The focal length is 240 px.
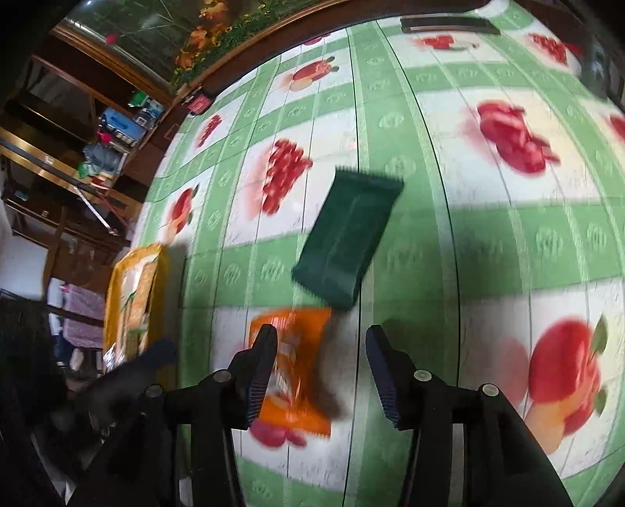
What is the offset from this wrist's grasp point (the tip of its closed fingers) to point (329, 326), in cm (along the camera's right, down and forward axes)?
(0.6, 0.1, 2.2)

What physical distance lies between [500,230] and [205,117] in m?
0.551

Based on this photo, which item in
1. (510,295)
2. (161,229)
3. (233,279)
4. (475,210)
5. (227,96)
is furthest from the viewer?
(227,96)

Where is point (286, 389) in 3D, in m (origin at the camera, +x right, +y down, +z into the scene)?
(-0.020, 0.076, 0.137)

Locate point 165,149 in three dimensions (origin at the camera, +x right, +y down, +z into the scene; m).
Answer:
(-0.899, -0.696, 1.073)

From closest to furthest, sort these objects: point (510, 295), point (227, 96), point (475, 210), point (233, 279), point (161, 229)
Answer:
point (510, 295) < point (475, 210) < point (233, 279) < point (161, 229) < point (227, 96)

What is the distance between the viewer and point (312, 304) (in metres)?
0.161

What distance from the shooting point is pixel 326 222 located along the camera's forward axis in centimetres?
16.3

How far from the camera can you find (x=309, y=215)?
0.183 meters

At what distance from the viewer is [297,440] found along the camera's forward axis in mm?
136

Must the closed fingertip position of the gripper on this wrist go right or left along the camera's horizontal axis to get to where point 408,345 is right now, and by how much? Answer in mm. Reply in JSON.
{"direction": "right", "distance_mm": 50}

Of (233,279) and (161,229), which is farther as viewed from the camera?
(161,229)

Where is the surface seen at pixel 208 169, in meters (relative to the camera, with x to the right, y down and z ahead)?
(-0.155, -0.139, 0.294)

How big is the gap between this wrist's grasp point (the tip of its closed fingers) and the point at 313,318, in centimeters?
1.7

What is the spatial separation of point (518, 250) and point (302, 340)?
0.469 ft

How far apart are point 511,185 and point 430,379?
13.7 cm

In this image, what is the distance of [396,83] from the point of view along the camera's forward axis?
0.184 m

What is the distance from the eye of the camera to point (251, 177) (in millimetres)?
235

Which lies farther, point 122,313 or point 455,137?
point 122,313

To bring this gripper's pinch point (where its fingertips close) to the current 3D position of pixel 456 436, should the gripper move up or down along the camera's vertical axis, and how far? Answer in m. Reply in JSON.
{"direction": "down", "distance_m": 0.059}

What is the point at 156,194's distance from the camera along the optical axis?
37.8 cm

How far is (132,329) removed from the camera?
0.672ft

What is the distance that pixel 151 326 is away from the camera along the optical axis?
0.198 m

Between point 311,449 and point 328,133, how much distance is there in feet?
0.855

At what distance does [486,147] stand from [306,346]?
0.188 m

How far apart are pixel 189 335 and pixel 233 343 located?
71 millimetres
